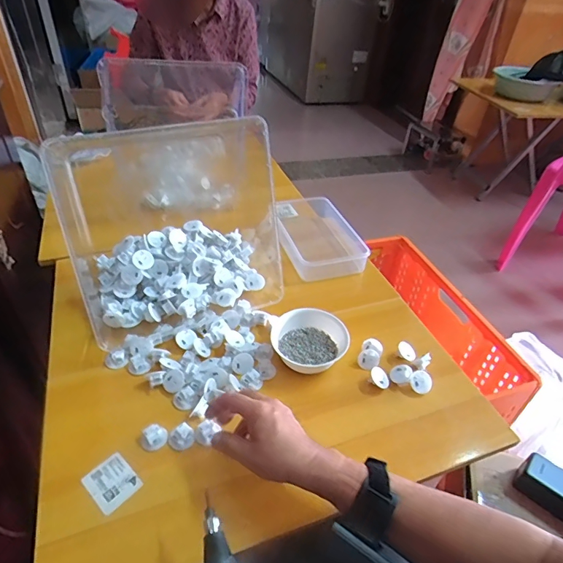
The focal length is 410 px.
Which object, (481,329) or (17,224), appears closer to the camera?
(17,224)

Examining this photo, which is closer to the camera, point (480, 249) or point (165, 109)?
point (165, 109)

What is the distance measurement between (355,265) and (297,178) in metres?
1.343

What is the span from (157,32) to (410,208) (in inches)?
48.04

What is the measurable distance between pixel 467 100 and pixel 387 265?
1.015 meters

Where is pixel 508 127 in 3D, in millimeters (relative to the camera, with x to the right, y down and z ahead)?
(904, -614, 1633)

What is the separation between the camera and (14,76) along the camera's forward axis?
1485mm

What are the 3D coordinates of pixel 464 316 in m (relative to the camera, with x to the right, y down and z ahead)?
(0.456, 0.087, 1.026)

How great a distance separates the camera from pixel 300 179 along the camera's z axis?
205.5 cm

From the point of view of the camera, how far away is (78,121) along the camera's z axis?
7.064ft

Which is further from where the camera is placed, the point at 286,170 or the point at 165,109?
the point at 286,170

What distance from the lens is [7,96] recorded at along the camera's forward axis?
1.433 metres

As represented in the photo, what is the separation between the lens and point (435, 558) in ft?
1.250

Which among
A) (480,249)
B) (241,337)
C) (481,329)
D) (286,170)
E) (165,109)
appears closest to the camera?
(241,337)

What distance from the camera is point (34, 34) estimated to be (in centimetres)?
203.3

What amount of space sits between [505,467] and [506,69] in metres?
1.468

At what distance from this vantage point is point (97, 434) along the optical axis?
0.533 m

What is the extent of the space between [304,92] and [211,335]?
2.459 m

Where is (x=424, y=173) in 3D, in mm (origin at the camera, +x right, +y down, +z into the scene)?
(710, -536, 2033)

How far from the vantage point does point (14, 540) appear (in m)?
0.664

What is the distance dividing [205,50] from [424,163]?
4.058 ft

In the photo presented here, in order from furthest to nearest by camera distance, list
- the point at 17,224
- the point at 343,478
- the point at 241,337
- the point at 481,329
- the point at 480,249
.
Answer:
1. the point at 480,249
2. the point at 481,329
3. the point at 17,224
4. the point at 241,337
5. the point at 343,478

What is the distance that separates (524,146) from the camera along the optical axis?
5.654 feet
